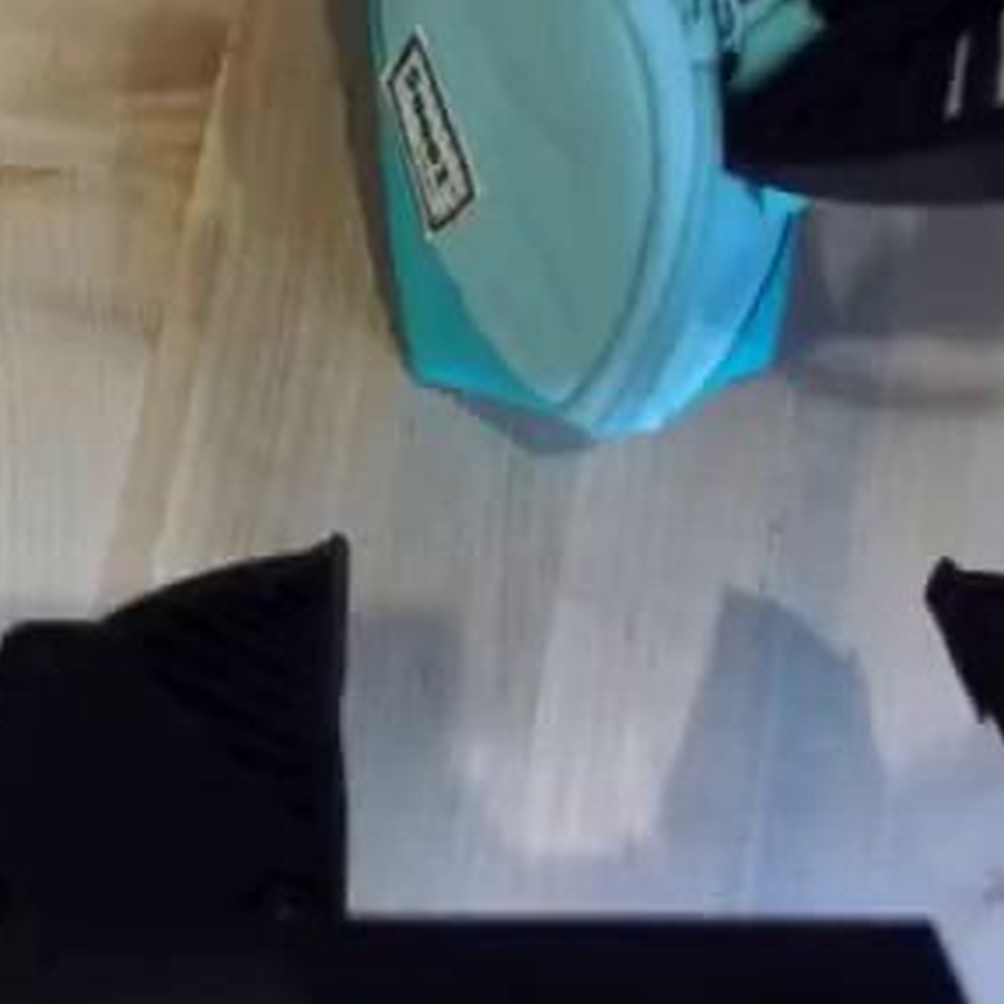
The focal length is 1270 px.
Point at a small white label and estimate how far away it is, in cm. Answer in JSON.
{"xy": [432, 148], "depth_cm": 23.8}
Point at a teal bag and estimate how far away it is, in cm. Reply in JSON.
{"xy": [589, 253], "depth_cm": 21.1}
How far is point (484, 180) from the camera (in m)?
0.228
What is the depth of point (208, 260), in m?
0.264
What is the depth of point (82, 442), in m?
0.254
